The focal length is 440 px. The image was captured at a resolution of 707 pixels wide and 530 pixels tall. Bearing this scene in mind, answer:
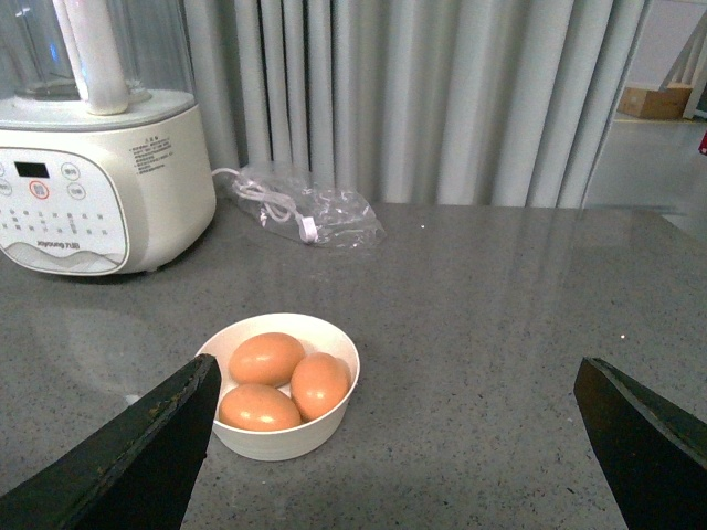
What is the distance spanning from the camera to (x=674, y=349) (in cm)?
40.2

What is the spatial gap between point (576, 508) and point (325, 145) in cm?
54.7

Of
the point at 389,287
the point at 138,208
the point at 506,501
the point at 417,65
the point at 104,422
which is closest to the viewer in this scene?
the point at 506,501

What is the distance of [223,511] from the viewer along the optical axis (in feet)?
0.870

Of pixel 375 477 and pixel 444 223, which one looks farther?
pixel 444 223

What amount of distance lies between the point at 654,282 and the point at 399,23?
452 millimetres

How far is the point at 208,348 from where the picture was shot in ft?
1.071

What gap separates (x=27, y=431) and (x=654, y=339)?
534 millimetres

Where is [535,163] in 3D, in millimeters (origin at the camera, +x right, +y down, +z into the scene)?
(283, -167, 684)

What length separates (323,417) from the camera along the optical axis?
0.275 metres

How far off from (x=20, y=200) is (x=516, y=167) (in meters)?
0.637

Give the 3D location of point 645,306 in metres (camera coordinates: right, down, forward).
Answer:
(0.309, 0.038, 0.462)

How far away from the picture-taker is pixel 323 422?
278 mm

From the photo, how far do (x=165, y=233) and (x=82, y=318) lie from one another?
0.117 metres

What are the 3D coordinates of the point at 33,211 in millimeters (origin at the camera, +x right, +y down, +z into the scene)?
(-312, -58, 424)

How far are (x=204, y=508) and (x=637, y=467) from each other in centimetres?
25.9

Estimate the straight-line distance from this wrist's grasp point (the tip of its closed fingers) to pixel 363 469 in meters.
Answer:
0.221

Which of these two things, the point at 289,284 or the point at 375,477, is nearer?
the point at 375,477

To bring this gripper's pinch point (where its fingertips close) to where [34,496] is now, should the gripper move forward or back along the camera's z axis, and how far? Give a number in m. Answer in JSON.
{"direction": "back", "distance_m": 0.041}

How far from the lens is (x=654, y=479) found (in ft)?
0.255

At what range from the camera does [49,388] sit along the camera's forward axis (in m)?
0.352

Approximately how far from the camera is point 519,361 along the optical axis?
0.386 meters

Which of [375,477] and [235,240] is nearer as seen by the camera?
[375,477]

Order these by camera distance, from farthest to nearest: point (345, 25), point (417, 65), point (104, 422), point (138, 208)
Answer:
point (417, 65), point (345, 25), point (138, 208), point (104, 422)

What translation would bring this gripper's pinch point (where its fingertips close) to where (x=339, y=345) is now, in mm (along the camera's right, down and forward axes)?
(-19, 36, 244)

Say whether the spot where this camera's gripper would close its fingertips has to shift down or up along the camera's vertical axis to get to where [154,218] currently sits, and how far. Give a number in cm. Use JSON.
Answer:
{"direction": "up", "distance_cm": 7.7}

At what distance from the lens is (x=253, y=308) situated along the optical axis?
45.3 cm
